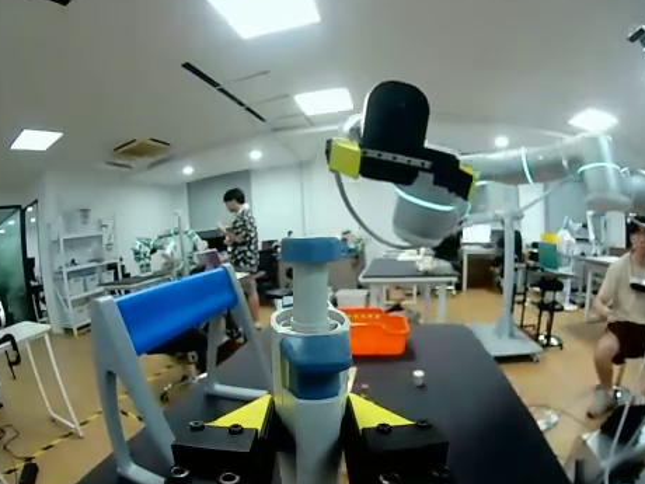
Q1. The spot at pixel (379, 321): less than 60 cm from camera? Yes or no?
A1. no

Q2. Estimate depth: the spot at pixel (544, 215). (Unit: cm)
A2. 495

Q3. Please tell me the depth of the spot at pixel (254, 89) as seen from the camera. (Unit: cm)
A3. 278

Q4. How far off is the spot at pixel (143, 124) from whoever took this picture in cm?
A4. 293

Q5. In this picture, how far from the camera is the spot at pixel (243, 86) in cm?
A5. 268

Q6. which of the spot at pixel (98, 160) and the spot at pixel (104, 205) does the camera see from farther away
A6. spot at pixel (104, 205)

Q7. how far is the spot at pixel (98, 160) from the spot at pixel (243, 86) in real life
(Unit: cm)
A7. 280

